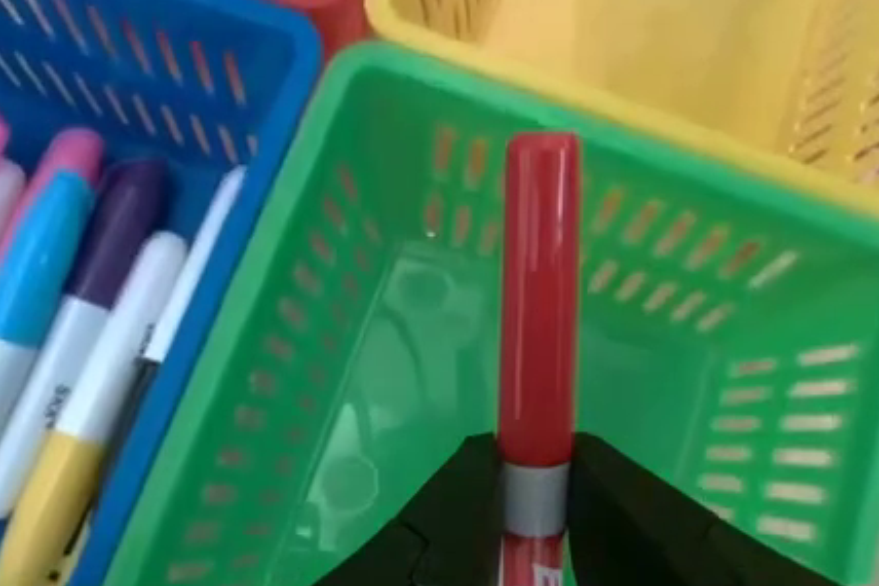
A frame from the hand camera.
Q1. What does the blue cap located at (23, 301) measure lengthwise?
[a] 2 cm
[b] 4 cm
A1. b

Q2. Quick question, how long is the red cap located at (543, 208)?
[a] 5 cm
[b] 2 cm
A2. a

